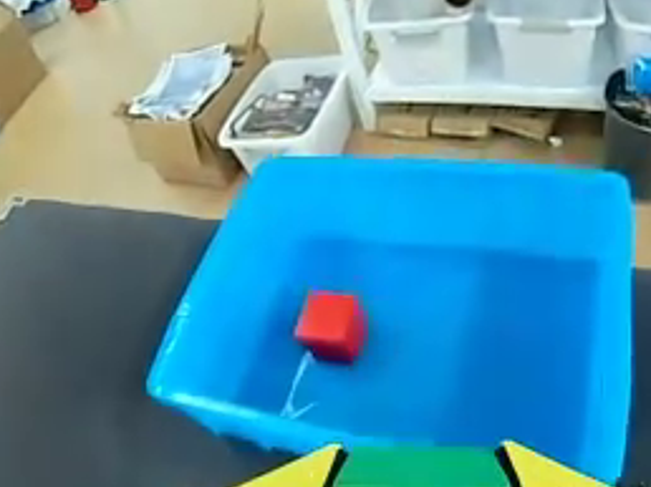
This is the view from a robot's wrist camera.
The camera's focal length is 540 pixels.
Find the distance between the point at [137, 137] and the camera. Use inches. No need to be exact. 64 in
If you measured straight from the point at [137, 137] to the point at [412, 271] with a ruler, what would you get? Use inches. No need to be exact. 59 in
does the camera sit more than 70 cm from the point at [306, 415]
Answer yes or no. No
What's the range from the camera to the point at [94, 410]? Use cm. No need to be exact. 34 cm
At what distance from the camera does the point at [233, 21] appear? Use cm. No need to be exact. 241 cm
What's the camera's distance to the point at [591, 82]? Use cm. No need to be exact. 122 cm
